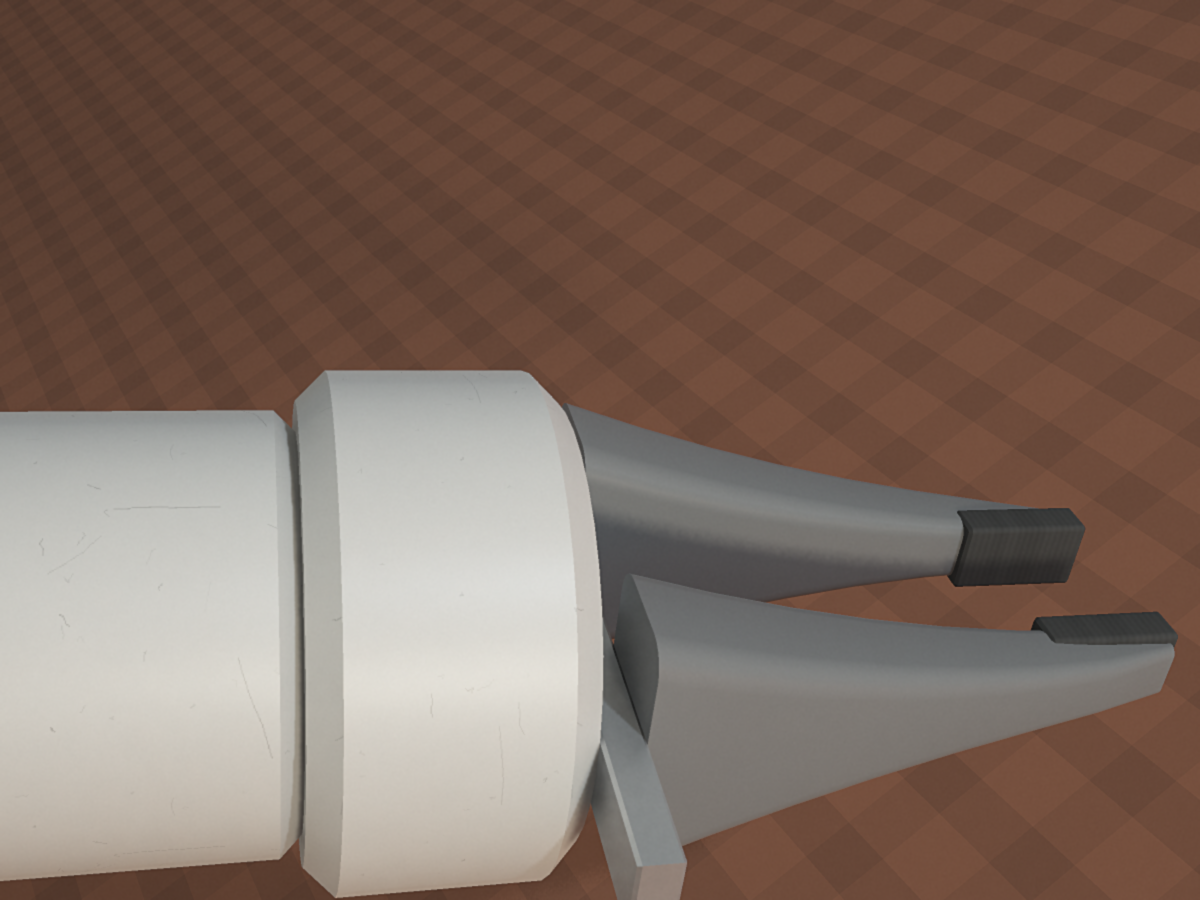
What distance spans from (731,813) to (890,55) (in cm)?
42.3

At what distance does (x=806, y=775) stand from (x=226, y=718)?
7.7cm

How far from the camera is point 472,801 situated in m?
0.175

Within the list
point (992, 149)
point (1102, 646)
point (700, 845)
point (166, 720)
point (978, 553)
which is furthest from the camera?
point (992, 149)

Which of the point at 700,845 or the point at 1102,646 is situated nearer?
the point at 1102,646

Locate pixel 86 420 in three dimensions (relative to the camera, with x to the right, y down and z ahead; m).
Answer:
(-0.067, -0.004, 0.186)

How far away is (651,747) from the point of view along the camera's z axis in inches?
7.16

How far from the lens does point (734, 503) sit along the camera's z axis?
0.730 feet

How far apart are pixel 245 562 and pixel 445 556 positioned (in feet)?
0.079

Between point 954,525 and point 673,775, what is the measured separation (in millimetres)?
75

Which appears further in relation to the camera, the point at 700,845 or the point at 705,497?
the point at 700,845

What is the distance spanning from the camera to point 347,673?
167 millimetres

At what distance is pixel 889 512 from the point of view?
0.233 meters

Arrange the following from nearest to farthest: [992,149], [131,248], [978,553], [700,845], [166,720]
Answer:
[166,720], [978,553], [700,845], [992,149], [131,248]

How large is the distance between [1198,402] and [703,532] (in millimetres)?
211

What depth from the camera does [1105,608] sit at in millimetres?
344

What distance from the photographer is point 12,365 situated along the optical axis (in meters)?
0.647

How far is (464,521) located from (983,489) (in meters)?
0.241

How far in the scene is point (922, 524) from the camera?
23.3 centimetres

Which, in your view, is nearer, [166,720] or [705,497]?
[166,720]

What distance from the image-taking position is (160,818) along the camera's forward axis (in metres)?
0.174

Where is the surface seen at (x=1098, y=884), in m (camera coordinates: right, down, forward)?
(0.104, 0.090, 0.298)

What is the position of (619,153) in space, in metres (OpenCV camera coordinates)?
(0.008, -0.120, 0.577)
